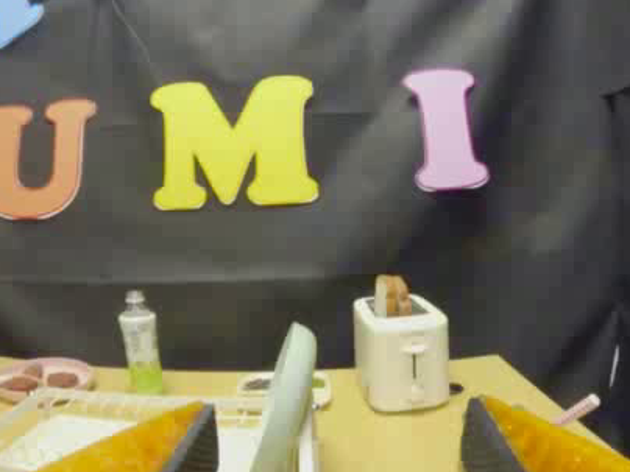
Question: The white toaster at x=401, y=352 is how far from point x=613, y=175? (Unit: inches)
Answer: roughly 30.3 in

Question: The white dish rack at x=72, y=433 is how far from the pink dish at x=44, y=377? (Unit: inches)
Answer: roughly 10.8 in

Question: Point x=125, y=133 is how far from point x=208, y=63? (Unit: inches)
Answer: roughly 10.0 in

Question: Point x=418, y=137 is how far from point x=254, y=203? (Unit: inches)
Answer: roughly 15.4 in

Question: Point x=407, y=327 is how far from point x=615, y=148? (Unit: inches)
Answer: roughly 30.4 in

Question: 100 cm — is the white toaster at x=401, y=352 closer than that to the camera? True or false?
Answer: true

